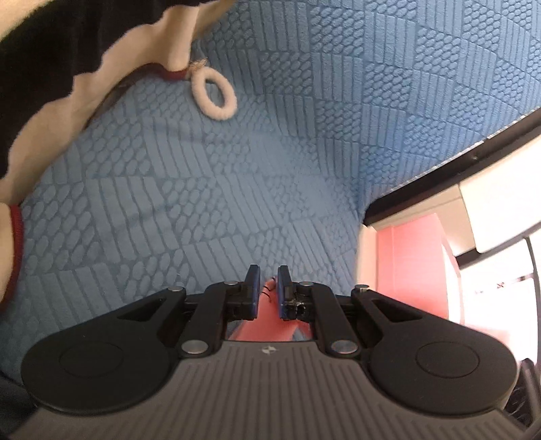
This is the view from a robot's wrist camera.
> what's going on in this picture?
a black two-fingered gripper is held over a blue quilted cover, with a small ring-shaped item lying near the top and some pink and white things off to the right.
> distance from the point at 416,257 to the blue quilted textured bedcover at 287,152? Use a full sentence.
The distance separating the point at 416,257 and the blue quilted textured bedcover at 287,152 is roughly 263 millimeters.
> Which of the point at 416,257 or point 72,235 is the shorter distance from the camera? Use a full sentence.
Measured from the camera, the closer of the point at 416,257 and point 72,235 is point 72,235.
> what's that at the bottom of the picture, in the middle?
a black two-fingered gripper
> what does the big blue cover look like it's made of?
quilted fabric
